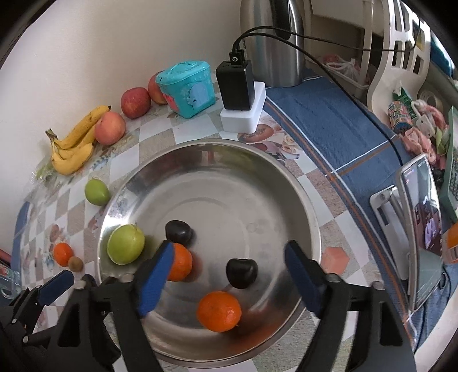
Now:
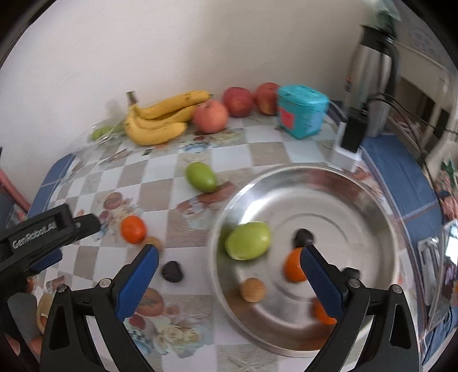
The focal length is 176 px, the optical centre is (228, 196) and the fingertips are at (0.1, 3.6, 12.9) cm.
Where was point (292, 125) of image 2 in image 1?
[177, 106]
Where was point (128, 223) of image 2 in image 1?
[57, 250]
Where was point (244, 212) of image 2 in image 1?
[126, 216]
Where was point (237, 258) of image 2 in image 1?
[120, 264]
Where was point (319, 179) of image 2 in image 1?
[195, 157]
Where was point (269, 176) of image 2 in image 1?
[137, 173]
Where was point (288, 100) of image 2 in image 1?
[161, 84]
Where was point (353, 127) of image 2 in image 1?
[226, 81]
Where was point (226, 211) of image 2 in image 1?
[105, 221]
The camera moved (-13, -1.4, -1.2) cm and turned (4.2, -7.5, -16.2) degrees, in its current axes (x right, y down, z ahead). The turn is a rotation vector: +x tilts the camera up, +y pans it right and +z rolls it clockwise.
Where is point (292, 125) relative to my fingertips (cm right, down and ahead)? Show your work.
Same point in image 1: (177, 106)
Lens distortion: too large to triangulate
Depth by eye ≈ 29.6 cm
Right of the camera ≈ 12.1 cm
Down from the camera ≈ -13.5 cm
Offset = (right, down, depth) - fingertips = (12.1, -13.5, 29.6) - (0.1, 3.6, 12.9) = (12.0, -17.1, 16.7) cm
Would closing now pinch that exact spot? no
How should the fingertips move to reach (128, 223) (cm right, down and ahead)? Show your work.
Same point in image 1: (57, 250)
Lens distortion: too large to triangulate
Depth by eye ≈ 21.3 cm
Right of the camera ≈ -13.7 cm
Down from the camera ≈ 3.6 cm
Offset = (right, down, depth) - fingertips = (-13.7, 3.6, 21.3) - (0.1, 3.6, 12.9) = (-13.8, 0.0, 8.4) cm
Would closing now pinch that exact spot? no
